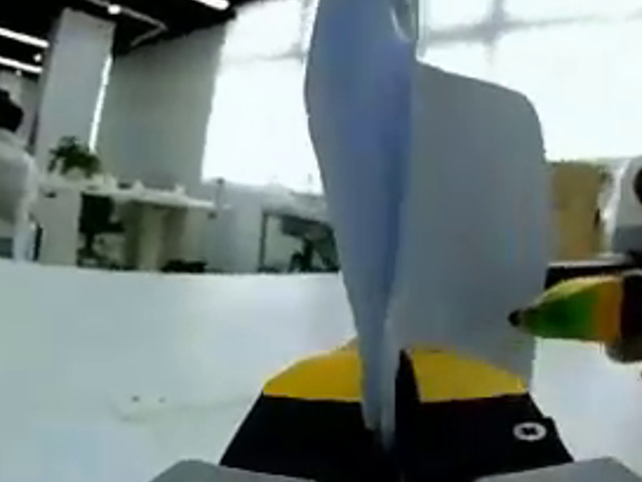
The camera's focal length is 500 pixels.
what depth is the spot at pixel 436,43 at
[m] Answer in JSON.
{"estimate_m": 2.953}
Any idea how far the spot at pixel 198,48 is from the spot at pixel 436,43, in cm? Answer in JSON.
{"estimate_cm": 315.6}
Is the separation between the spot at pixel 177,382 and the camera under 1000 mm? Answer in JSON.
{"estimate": true}
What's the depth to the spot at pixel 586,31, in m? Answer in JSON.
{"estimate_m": 2.235}
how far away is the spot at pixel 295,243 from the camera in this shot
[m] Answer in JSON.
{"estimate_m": 3.319}
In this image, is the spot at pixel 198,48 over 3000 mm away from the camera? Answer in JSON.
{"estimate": true}
